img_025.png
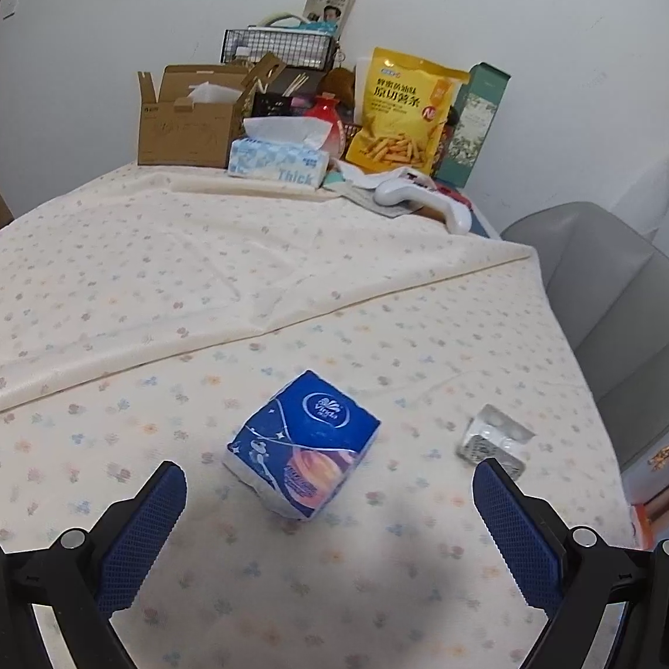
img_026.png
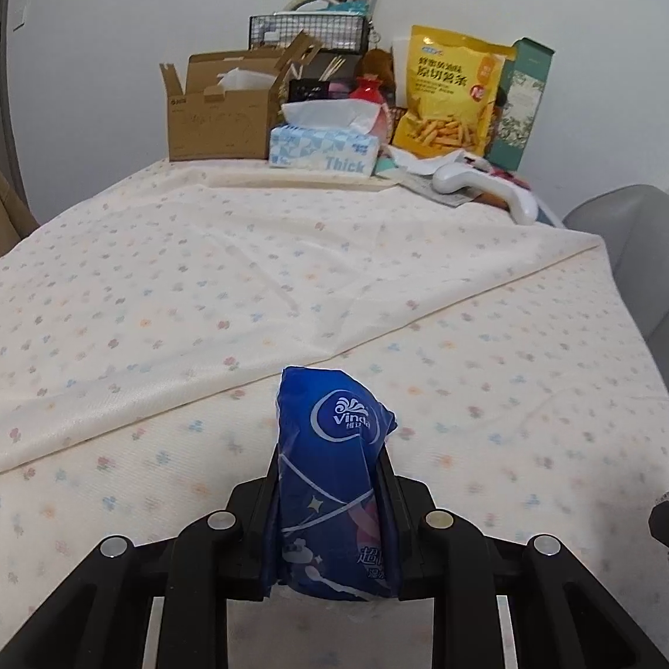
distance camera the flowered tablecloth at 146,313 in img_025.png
239 mm
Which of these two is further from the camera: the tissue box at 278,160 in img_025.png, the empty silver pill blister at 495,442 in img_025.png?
The tissue box
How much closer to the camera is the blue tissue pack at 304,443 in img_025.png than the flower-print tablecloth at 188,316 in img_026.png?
47 mm
